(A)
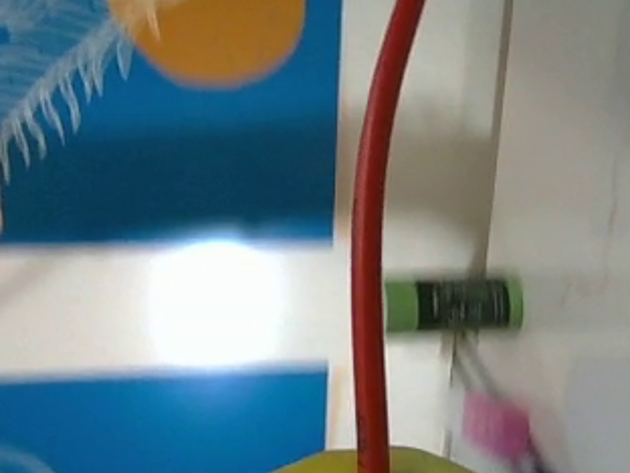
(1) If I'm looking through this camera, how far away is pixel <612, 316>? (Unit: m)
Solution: About 0.464 meters.
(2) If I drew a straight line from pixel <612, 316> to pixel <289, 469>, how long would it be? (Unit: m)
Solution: About 0.420 meters.
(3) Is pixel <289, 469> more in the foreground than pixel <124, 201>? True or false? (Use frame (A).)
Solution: True.
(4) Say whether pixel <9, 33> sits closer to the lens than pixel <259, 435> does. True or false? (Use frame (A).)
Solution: True.
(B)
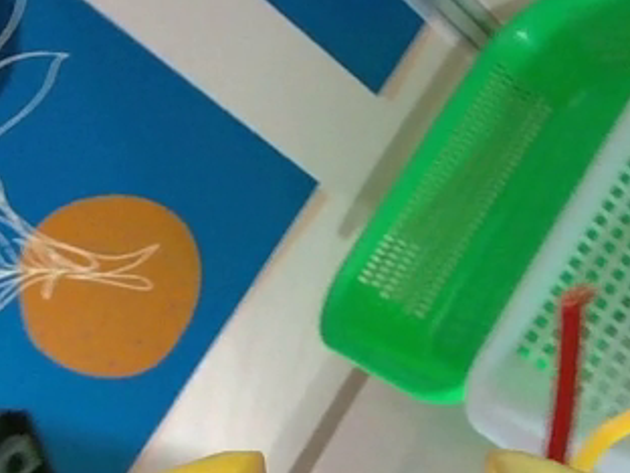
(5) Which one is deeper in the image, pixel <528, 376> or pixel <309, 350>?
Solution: Pixel <309, 350>.
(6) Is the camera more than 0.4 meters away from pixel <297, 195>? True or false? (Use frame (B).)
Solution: True.
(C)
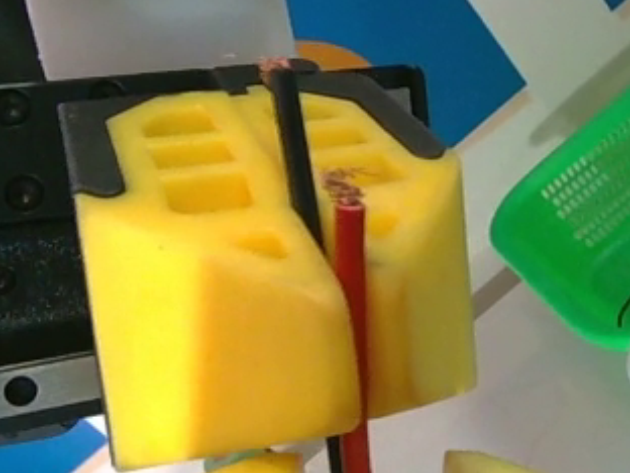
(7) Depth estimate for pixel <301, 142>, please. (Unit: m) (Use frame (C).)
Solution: About 0.091 meters.
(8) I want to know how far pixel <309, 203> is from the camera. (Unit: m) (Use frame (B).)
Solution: About 0.784 meters.
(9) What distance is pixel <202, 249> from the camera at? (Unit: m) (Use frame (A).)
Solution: About 0.713 meters.
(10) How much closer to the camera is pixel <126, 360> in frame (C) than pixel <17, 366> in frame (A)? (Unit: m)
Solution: 0.642 meters.
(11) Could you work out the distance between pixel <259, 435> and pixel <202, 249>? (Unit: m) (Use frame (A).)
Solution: About 0.203 meters.
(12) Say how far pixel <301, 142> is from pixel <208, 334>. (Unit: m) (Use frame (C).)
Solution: About 0.024 meters.
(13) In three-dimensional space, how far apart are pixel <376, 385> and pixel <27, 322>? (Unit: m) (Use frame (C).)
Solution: About 0.087 meters.
